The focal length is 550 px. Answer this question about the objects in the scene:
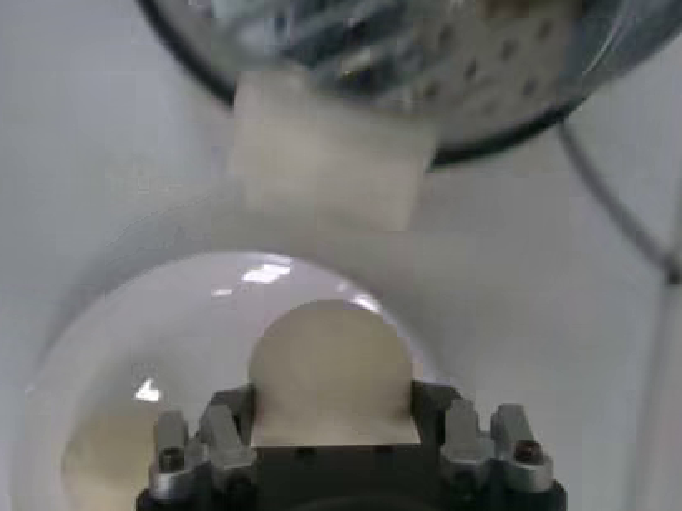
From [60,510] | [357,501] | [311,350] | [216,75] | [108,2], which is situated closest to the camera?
[357,501]

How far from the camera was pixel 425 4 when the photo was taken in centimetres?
30.2

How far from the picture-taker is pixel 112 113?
1.368ft

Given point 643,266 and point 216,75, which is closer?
point 216,75

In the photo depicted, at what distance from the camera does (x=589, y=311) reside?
44.9cm

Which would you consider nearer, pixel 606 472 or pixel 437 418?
pixel 437 418

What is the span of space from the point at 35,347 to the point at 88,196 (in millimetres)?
118

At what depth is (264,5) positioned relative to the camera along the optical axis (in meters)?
0.291

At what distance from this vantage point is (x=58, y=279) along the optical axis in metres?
0.398

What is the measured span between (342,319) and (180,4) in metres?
0.184

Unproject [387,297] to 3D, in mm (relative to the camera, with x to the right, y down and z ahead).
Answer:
(36, 33, 429)

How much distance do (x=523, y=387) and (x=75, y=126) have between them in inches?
15.74

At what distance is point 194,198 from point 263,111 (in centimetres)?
19.6

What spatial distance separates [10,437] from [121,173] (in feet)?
0.682

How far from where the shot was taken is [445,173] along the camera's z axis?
44.7cm

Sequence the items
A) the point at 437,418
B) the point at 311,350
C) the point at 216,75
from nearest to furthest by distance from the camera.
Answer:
the point at 437,418 < the point at 311,350 < the point at 216,75

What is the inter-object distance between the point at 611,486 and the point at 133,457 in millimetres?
368

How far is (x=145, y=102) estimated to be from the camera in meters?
0.421

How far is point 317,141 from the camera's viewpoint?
242 millimetres

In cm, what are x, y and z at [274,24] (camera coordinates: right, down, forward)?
(-3.5, -12.1, 29.1)

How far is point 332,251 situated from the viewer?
1.402 feet

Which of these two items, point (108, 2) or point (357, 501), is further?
point (108, 2)

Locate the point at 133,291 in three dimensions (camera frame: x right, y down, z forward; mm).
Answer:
(-147, 25, 383)
